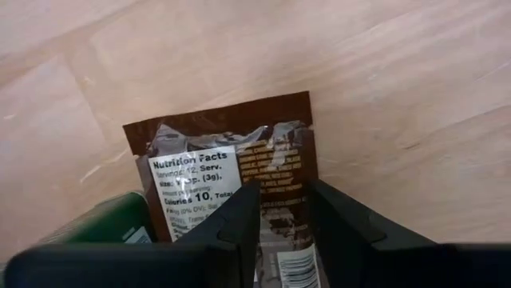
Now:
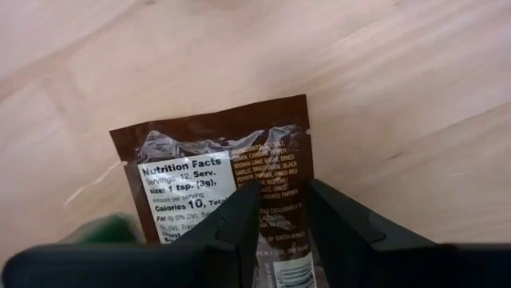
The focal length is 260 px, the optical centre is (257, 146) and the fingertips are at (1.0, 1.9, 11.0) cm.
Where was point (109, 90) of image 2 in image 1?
[130, 72]
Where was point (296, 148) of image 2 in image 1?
[300, 143]
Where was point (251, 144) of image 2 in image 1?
[256, 139]
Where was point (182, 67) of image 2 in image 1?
[200, 55]
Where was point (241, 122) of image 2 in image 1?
[247, 117]
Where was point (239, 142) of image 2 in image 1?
[244, 137]
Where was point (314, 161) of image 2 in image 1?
[318, 153]
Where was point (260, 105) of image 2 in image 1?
[265, 101]
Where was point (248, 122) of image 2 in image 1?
[254, 117]
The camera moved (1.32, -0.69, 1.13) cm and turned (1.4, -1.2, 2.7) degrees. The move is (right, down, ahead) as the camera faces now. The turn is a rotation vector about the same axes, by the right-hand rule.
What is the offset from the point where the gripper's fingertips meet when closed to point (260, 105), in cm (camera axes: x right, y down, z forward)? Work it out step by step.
In image 1: (265, 101)
Lens distortion: small
Corrected for the turn = (265, 101) rotated by (-1.4, 1.2, -2.7) degrees = (268, 107)
Disparity in x = 268 - 260 = 8 px, too small to triangulate
Estimated depth ≈ 9.7 cm
Right of the camera = (x - centre x) * depth / focal length = (260 - 257) * 9.7 / 260 = 0.1 cm
Down from the camera = (y - centre y) * depth / focal length = (105 - 146) * 9.7 / 260 = -1.5 cm
Offset = (right, down, depth) - fingertips = (0.1, -1.5, 9.7) - (1.0, 1.9, 11.0) = (-0.9, -3.4, -1.3) cm
Between the fingers? no
